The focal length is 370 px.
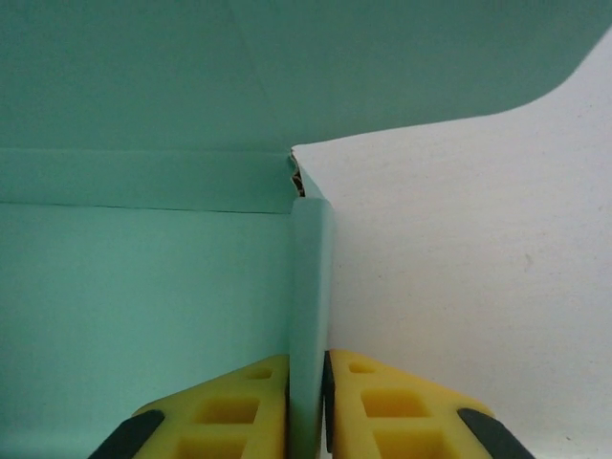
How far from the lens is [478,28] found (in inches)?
3.51

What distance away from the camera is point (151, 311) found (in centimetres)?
11.2

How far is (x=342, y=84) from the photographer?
0.322 feet

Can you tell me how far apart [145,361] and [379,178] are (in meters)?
0.087

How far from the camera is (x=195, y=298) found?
11.0 cm

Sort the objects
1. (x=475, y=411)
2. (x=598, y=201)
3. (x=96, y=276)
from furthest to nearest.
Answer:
(x=96, y=276) → (x=598, y=201) → (x=475, y=411)

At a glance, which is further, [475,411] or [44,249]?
[44,249]

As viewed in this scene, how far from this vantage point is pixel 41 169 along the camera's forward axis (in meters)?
0.114

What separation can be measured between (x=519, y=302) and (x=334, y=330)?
0.049 meters

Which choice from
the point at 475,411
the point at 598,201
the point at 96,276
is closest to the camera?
the point at 475,411

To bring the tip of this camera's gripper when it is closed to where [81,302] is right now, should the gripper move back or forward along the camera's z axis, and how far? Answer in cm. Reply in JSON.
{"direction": "forward", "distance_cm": 2.2}

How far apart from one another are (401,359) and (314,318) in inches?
1.62

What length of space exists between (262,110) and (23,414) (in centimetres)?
12.0

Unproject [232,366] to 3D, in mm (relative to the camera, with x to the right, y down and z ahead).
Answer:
(-22, 40, 108)

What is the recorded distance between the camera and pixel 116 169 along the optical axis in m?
0.109

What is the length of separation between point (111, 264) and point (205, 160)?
0.046 m

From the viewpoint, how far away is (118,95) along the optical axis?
4.24 inches

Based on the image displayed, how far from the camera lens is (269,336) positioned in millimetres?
106

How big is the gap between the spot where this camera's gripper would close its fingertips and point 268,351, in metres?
0.018

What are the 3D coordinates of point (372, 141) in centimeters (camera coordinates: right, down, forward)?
(1.8, -2.4, 10.3)

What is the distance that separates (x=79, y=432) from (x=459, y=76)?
5.90 inches

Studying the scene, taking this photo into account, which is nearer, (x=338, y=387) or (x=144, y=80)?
(x=338, y=387)

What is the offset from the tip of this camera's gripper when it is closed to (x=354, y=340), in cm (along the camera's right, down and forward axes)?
(1.2, -0.4, 1.1)

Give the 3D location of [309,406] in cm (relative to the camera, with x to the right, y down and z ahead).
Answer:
(0.0, 3.4, 7.1)

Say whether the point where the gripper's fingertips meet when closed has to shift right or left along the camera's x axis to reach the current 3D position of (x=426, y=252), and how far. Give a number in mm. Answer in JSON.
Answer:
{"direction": "right", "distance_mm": 30}

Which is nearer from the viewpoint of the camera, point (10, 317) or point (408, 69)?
point (408, 69)

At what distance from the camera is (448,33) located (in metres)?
0.091
